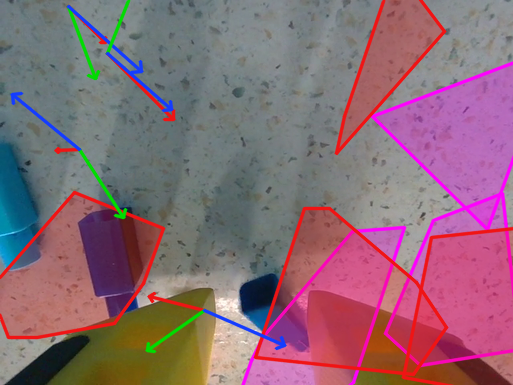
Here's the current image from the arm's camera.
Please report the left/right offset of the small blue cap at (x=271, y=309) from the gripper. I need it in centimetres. right 0.3 centimetres
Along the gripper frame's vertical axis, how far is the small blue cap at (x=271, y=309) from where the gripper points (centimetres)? down 0.3 centimetres
